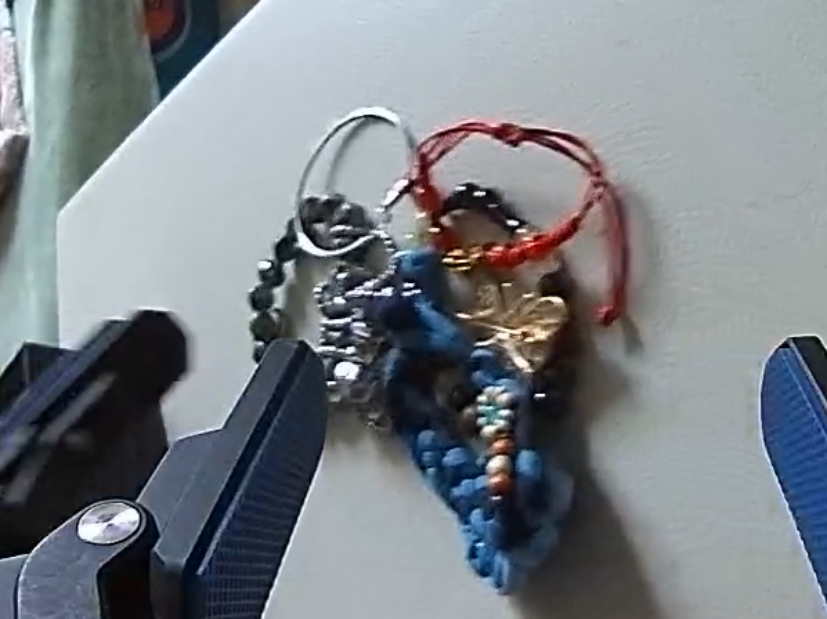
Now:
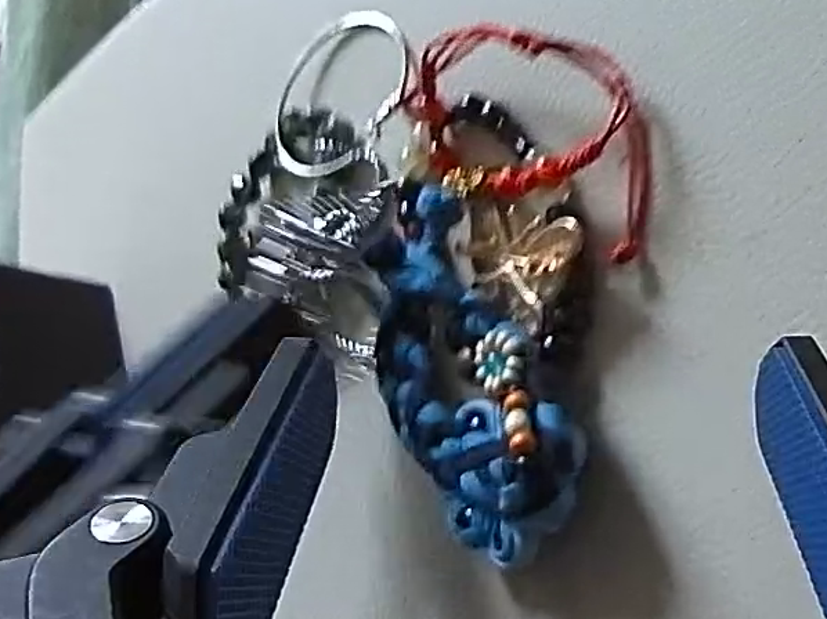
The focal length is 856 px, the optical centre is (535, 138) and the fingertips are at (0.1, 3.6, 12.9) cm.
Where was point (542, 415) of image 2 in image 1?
[521, 460]
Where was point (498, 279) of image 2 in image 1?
[495, 345]
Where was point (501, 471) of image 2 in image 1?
[489, 509]
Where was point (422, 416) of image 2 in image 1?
[446, 460]
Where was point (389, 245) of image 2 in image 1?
[401, 308]
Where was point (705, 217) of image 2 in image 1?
[681, 276]
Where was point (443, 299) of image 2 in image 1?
[452, 357]
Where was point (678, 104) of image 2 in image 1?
[652, 176]
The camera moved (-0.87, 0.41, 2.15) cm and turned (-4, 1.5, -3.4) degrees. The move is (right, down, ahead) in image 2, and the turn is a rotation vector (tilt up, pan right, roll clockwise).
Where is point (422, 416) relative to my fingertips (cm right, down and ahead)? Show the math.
Match in image 1: (446, 460)
Lens distortion: too large to triangulate
Depth ~ 18.2 cm
Right of the camera ~ -2.5 cm
Down from the camera ~ 6.2 cm
From the fingertips = (right, down, depth) - fingertips = (-2.5, 6.2, 18.2) - (0.1, 3.6, 12.9) = (-2.6, 2.6, 5.3) cm
Would closing now pinch that exact spot? no
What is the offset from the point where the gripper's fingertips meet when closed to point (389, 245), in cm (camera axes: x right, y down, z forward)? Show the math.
Match in image 1: (401, 308)
Lens distortion: too large to triangulate
Depth ~ 21.0 cm
Right of the camera = (x - centre x) * depth / focal length = (389 - 535) * 21.0 / 856 = -3.6 cm
Down from the camera = (y - centre y) * depth / focal length = (245 - 138) * 21.0 / 856 = 2.6 cm
From the fingertips = (right, down, depth) - fingertips = (-3.6, 2.6, 21.0) - (0.1, 3.6, 12.9) = (-3.7, -1.0, 8.1) cm
Would closing now pinch that exact spot? no
